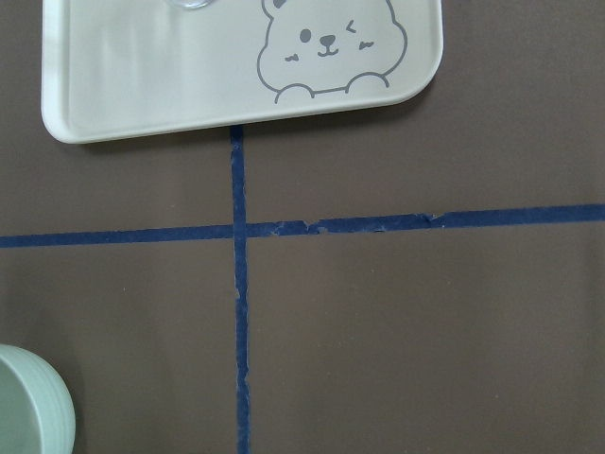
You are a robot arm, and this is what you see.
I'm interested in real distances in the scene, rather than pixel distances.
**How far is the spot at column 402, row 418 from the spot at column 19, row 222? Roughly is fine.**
345 millimetres

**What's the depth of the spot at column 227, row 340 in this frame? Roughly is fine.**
313 millimetres

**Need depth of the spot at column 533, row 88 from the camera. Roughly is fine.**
263 millimetres

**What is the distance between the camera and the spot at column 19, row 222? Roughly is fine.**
374 millimetres

